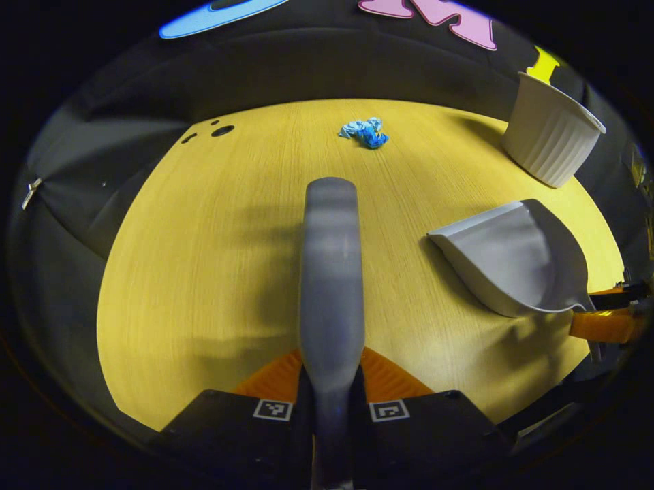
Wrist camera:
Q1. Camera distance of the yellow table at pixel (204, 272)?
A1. 7.5 in

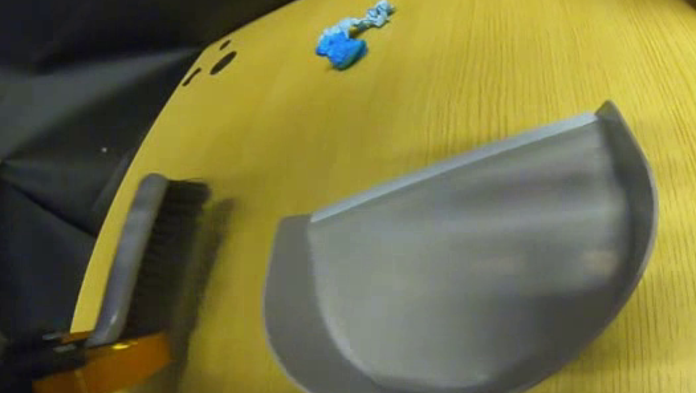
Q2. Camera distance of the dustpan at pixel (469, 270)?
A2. 7.5 in

